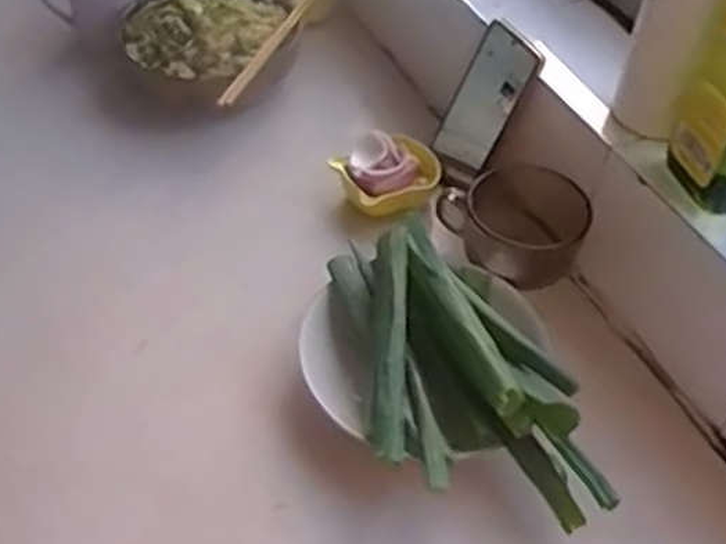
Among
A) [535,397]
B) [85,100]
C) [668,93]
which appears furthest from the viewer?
[85,100]

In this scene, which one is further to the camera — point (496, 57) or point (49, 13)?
point (49, 13)

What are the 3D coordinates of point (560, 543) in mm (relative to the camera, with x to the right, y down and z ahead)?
(140, 193, 630)

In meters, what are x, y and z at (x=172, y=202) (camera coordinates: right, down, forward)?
(-0.195, -0.071, 0.870)

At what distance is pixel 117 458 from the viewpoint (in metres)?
0.65

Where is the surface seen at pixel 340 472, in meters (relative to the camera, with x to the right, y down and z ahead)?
(-0.018, 0.152, 0.659)

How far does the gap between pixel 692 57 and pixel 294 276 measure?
0.38m

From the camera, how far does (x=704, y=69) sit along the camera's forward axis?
2.123 ft

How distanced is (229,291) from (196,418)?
0.15 m

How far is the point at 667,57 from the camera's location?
26.74 inches

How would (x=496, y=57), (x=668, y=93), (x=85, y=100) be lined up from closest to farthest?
(x=668, y=93), (x=496, y=57), (x=85, y=100)

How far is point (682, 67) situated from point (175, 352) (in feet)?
1.54

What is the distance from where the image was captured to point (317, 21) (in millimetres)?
1064

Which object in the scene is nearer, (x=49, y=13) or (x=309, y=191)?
(x=309, y=191)

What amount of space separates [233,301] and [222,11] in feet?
1.13

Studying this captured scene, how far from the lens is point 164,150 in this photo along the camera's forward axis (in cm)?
91.6

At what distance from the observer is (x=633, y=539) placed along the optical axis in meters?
0.64

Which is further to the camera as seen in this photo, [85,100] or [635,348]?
[85,100]

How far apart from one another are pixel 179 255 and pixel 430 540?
36.9cm

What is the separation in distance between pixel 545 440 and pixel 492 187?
260mm

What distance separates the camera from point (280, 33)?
929mm

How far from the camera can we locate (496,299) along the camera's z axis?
0.74 m

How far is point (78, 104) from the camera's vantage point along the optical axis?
942mm
